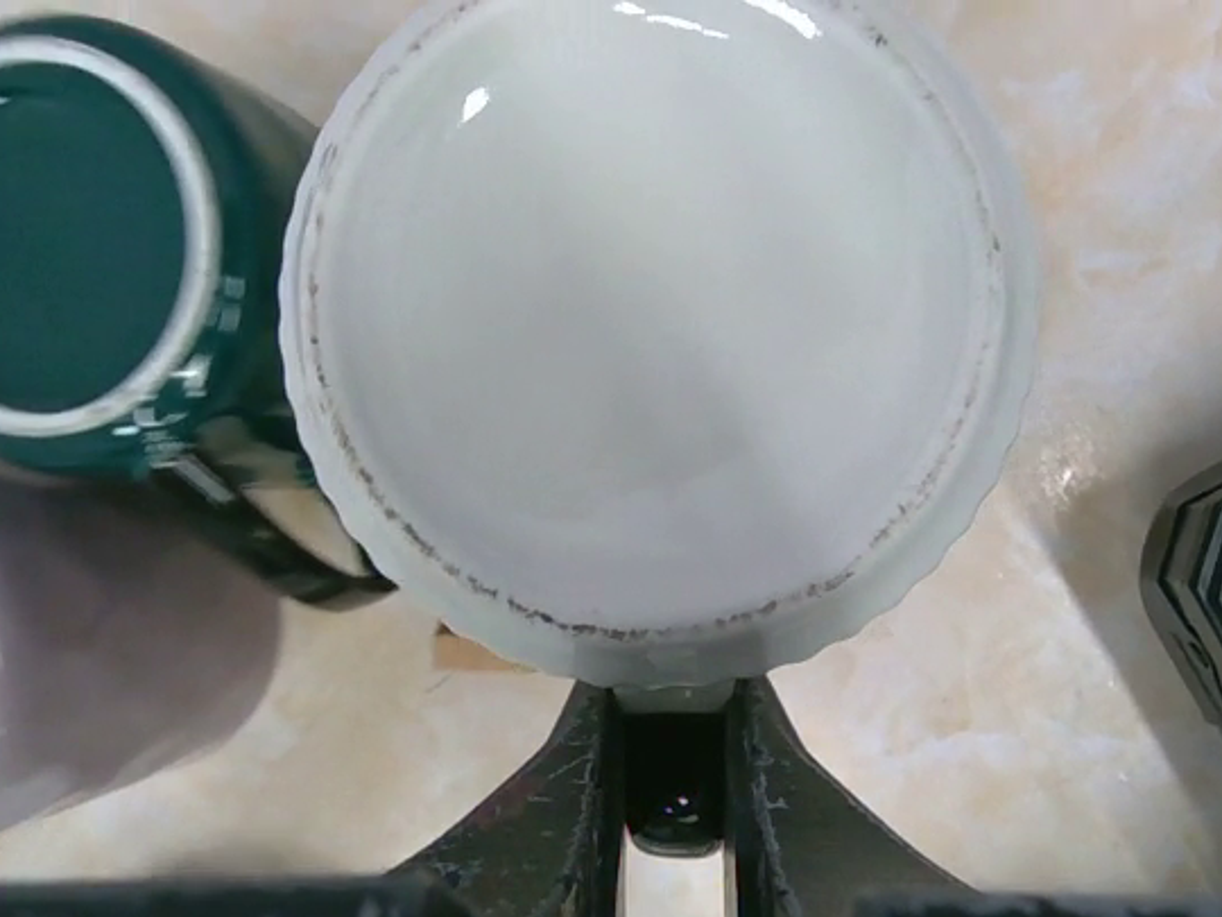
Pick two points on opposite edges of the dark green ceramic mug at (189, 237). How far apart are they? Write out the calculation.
True span ≈ 7.7 cm
Endpoints: (77, 473), (258, 93)
Span in pixels = sqrt((258 - 77)^2 + (473 - 93)^2) = 421 px
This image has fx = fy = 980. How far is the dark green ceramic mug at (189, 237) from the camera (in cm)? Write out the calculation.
Depth = focal length * true span / span in pixels = 980 * 7.7 / 421 = 17.9 cm
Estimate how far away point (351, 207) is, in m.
0.102
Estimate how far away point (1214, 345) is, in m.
0.224
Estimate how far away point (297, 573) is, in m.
0.200
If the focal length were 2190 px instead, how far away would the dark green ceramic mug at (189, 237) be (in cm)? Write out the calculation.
Depth = focal length * true span / span in pixels = 2190 * 7.7 / 421 = 40.1 cm
